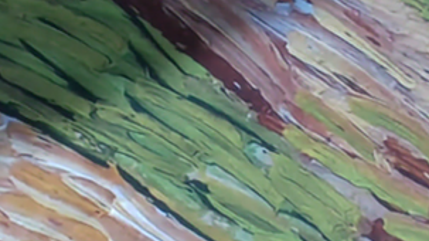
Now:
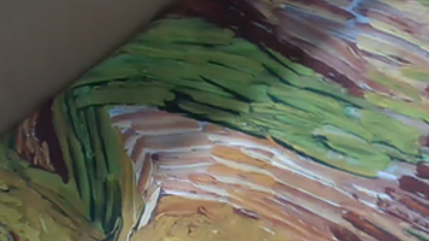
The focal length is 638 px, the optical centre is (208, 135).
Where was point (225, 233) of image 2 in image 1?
out of view
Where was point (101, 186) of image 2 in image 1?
out of view
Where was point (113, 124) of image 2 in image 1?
out of view
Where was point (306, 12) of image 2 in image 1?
out of view
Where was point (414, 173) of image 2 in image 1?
out of view
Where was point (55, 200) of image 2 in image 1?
out of view
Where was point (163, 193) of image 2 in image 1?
out of view
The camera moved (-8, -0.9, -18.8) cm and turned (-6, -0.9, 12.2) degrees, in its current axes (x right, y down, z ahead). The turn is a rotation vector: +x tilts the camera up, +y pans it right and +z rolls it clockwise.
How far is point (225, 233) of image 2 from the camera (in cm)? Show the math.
Same point in image 1: out of view, so can't triangulate
Depth by eye ≈ 46.7 cm
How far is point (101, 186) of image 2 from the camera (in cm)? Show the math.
Same point in image 1: out of view, so can't triangulate
Depth by eye ≈ 46.5 cm
